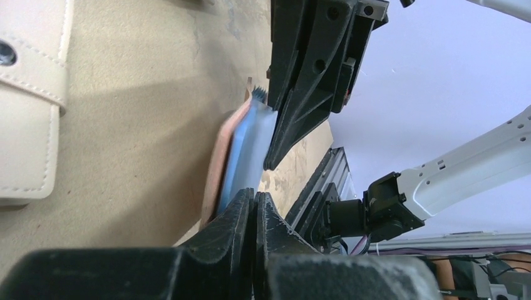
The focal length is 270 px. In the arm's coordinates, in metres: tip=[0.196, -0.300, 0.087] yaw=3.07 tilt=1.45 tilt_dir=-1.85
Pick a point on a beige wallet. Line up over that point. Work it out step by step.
Beige wallet: at (36, 21)
Spot straight below the gripper: (156, 214)
Error right in the image ~ -0.105 m
Error up in the image ~ 0.055 m
Image right, in the arm's axes = (cos(yaw), sin(yaw)) = (cos(3.07), sin(3.07)) = (-0.997, 0.072)
Image up, in the arm's axes = (-sin(yaw), cos(yaw)) = (-0.072, -0.997)
Move = error right * image right + error up * image up = -0.105 * (-0.997, 0.072) + 0.055 * (-0.072, -0.997) = (0.101, -0.062) m
Goal = tip + move = (0.196, -0.300) + (0.101, -0.062) = (0.297, -0.362) m
Distance to move = sqrt(0.101**2 + (-0.062)**2) = 0.119 m
Lined up before the move (within 0.02 m)? 0.119 >= 0.02, so no
